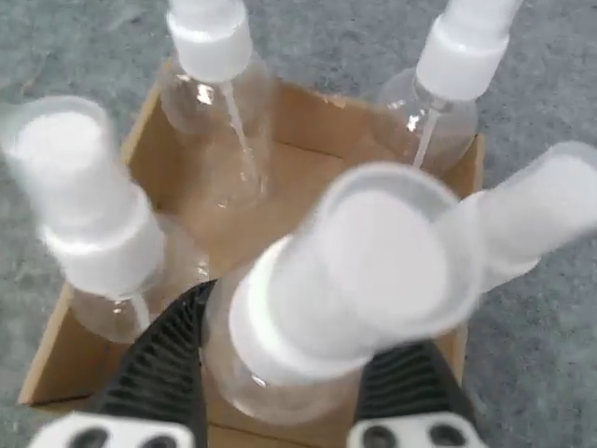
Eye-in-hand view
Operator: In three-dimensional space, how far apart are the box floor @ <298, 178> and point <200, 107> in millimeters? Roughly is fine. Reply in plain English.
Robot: Approximately 107 mm.
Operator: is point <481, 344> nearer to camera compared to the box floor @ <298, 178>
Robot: yes
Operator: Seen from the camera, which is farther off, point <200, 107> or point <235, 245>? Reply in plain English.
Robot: Point <235, 245> lies farther out.
